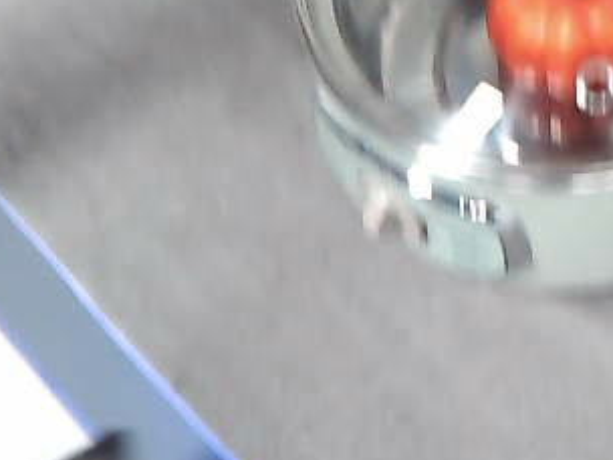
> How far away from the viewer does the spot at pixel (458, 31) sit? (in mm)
501
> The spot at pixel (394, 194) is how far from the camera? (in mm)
394
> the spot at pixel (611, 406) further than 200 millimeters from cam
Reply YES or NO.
YES
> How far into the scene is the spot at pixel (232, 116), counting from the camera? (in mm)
555
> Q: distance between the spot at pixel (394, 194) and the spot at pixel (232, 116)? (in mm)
188
